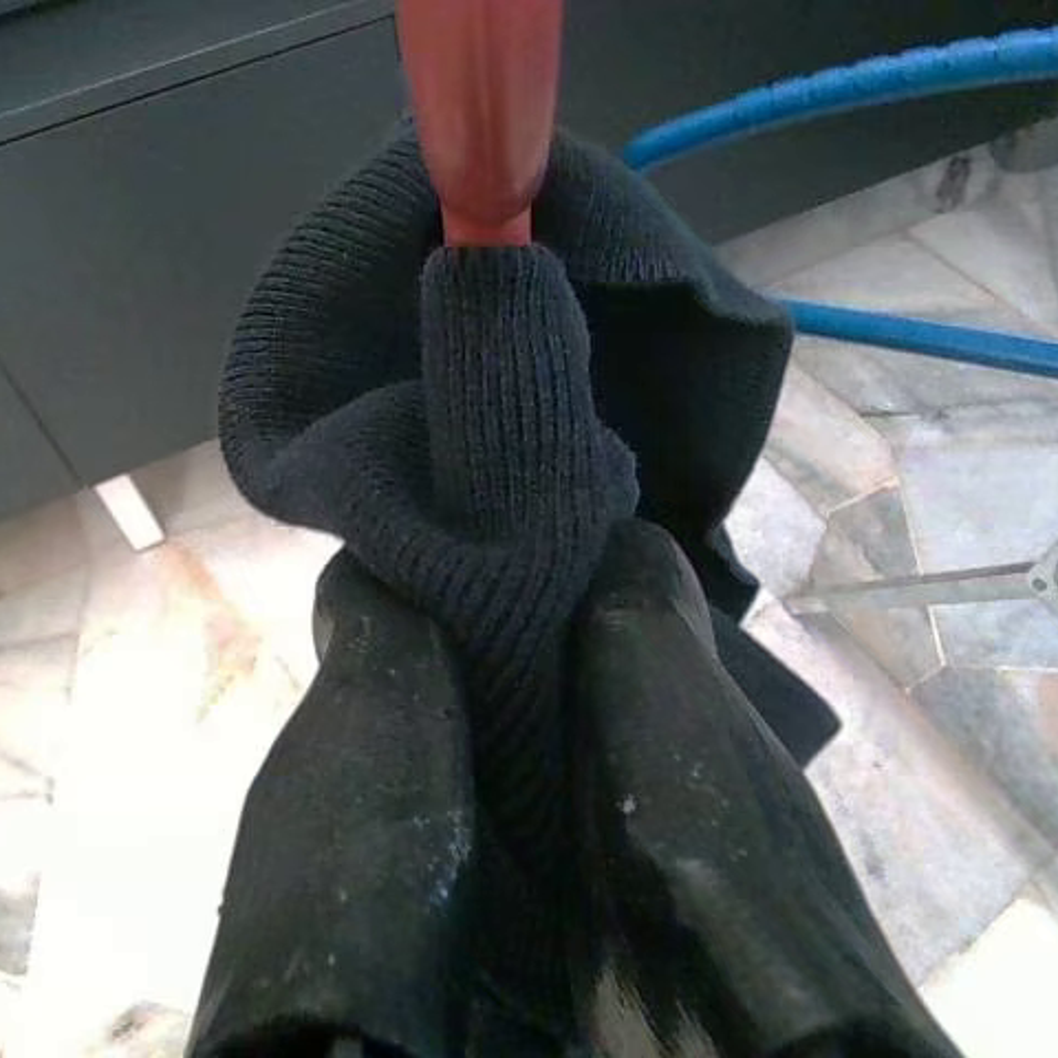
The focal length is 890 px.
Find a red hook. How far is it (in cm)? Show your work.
Location: (479, 100)
Edges: (417, 123), (554, 123)
Apparent size = 554 - 417 = 137 px
Real size ~ 1.0 cm
Depth = focal length * real size / apparent size = 890 * 1.0 / 137 = 6.5 cm
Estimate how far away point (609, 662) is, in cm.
6.6
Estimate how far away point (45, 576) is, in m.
0.992
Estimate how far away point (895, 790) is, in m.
0.751
